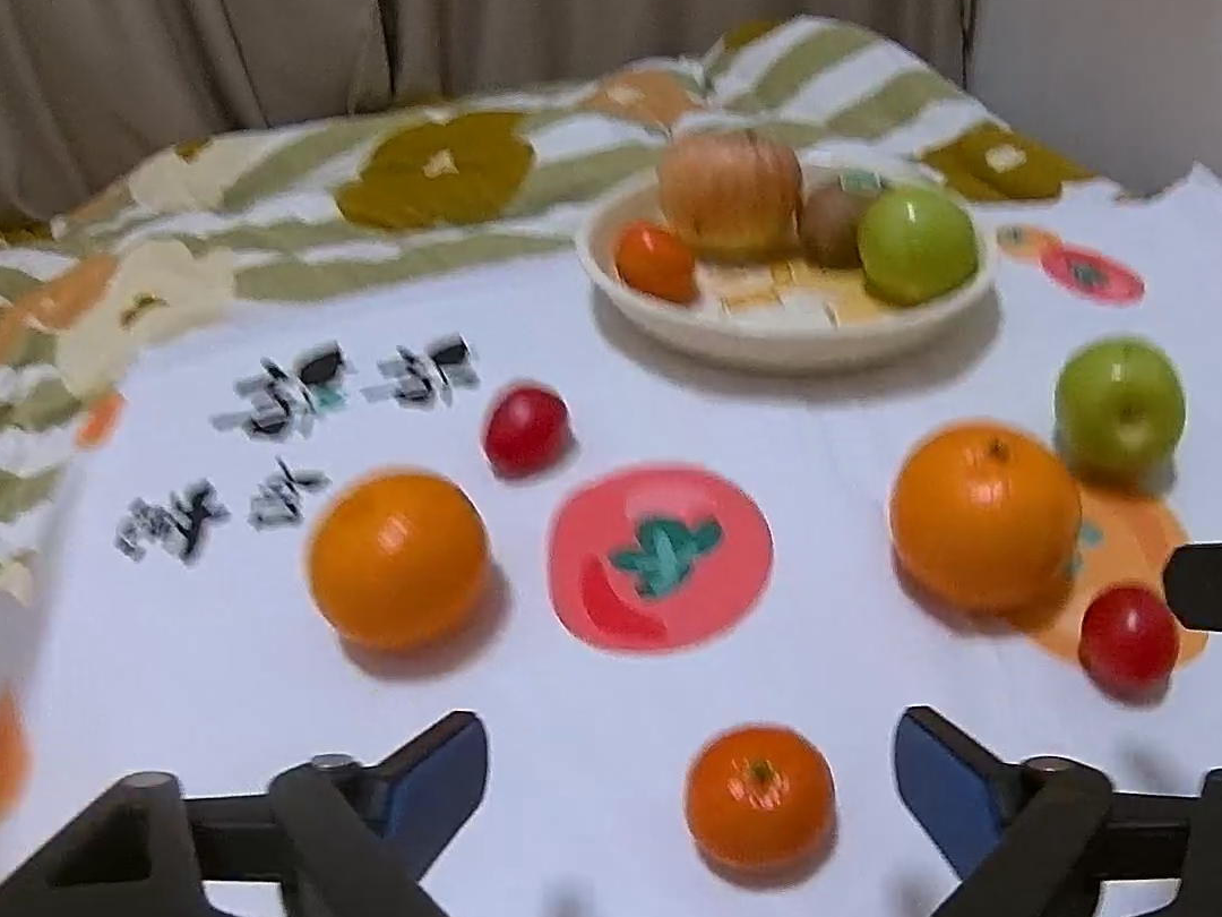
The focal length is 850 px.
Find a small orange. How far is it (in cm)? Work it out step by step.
Location: (757, 787)
Edges: (686, 798), (833, 798)
Size in the image = 833 - 686 = 147 px
Physical size ≈ 3.5 cm
Distance = focal length × physical size / size in the image = 850 × 3.5 / 147 = 20.2 cm
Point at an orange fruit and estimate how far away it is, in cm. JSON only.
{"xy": [398, 551], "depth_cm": 23.3}
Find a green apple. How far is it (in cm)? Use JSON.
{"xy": [914, 240], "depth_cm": 34.7}
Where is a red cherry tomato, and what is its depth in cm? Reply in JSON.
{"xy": [1128, 628], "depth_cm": 22.2}
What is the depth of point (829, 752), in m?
0.226
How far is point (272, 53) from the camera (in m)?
1.033
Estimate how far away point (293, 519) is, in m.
0.301
